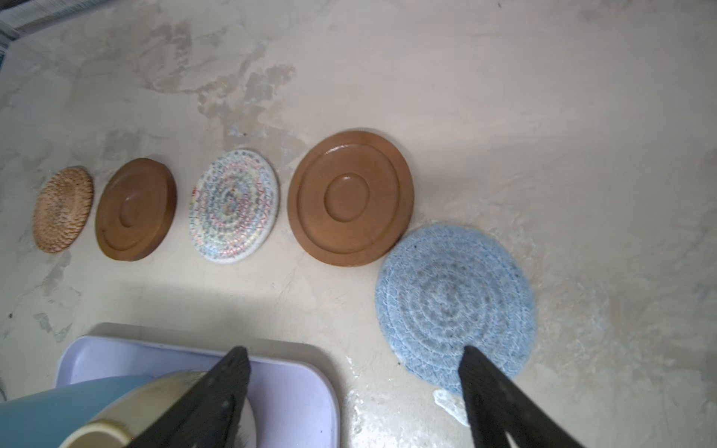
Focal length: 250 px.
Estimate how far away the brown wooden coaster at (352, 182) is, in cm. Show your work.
Physical span ≈ 10.9 cm
Edges: (350, 131), (350, 266)
Apparent span = 266 - 131 = 135 px
Depth = focal length · physical span / apparent span = 250 · 10.9 / 135 = 20.2 cm
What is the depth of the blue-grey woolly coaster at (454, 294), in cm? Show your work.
Physical span ≈ 10.7 cm
Edges: (381, 329), (528, 283)
Apparent span = √((528 - 381)² + (329 - 283)²) = 154 px
Depth = focal length · physical span / apparent span = 250 · 10.7 / 154 = 17.4 cm
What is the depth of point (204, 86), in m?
0.303
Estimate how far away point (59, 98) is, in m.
0.393
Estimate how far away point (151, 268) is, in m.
0.272
